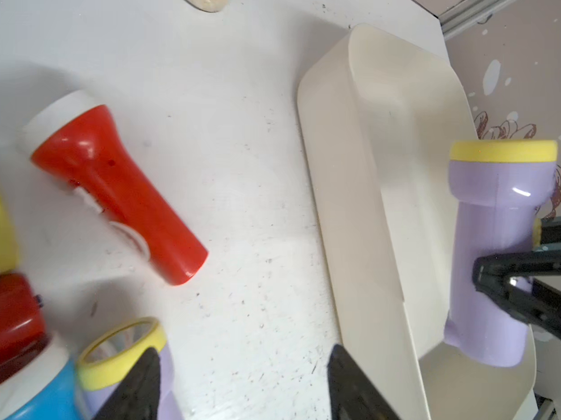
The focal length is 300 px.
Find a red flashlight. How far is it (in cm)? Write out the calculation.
Location: (70, 140)
Edges: (43, 110), (206, 255)
Size in pixels = √((206 − 43)² + (255 − 110)²) = 218 px
Real size ≈ 11.4 cm
Distance = focal length × real size / size in pixels = 300 × 11.4 / 218 = 15.7 cm
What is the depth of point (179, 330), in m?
0.204
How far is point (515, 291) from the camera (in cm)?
15.3
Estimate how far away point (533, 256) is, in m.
0.147
